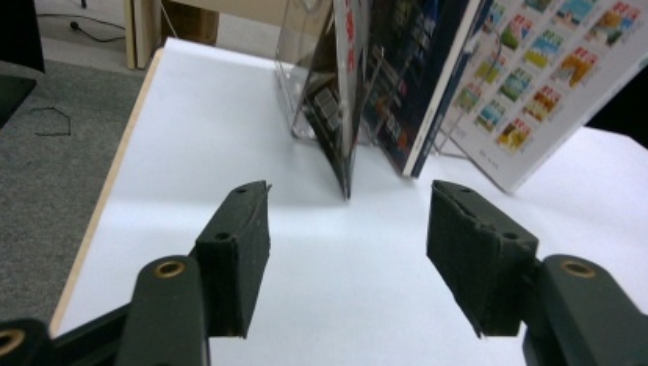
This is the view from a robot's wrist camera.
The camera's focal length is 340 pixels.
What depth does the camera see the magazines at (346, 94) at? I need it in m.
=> 0.214 metres.
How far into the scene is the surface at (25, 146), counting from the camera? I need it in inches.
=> 39.6 inches.
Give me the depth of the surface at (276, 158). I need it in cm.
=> 27.8 centimetres.
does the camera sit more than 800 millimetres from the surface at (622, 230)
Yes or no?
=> No.
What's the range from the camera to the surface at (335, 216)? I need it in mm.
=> 249 millimetres.
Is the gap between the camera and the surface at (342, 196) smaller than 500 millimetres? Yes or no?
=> Yes.
